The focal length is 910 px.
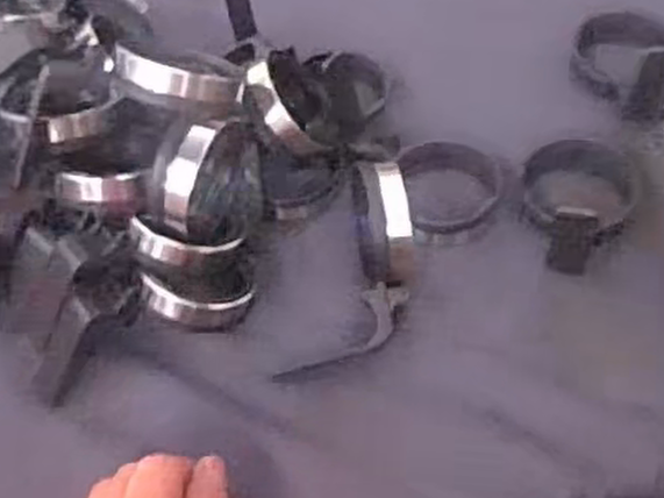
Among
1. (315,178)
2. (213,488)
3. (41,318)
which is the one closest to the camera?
(213,488)

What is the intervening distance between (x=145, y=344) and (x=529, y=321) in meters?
0.217

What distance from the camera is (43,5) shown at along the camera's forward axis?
58.4cm

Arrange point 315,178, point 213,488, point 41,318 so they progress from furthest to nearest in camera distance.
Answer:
point 315,178 > point 41,318 > point 213,488

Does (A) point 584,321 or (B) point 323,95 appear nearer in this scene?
(A) point 584,321

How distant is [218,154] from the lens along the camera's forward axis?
0.530 metres

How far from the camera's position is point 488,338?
1.709ft

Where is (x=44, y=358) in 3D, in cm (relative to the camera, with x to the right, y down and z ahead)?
(-15.4, 5.9, 49.4)

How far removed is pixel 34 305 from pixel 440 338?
22.6 cm

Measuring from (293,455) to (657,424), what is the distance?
0.197m

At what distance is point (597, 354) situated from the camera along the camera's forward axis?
50.6 centimetres

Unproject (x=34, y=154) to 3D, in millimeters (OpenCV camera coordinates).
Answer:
(-161, -51, 496)

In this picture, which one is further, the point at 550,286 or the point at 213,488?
the point at 550,286

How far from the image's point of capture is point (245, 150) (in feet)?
1.762

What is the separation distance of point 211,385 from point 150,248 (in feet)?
0.272

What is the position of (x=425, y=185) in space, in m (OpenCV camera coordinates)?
(0.059, -0.040, 0.571)

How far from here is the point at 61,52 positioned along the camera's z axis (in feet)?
1.764

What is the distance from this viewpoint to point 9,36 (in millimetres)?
547

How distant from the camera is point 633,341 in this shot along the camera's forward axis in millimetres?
503

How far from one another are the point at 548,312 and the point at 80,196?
27.0 centimetres

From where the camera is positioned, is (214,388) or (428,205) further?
(428,205)

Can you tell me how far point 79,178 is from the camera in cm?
49.0

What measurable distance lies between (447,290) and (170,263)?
0.526 feet
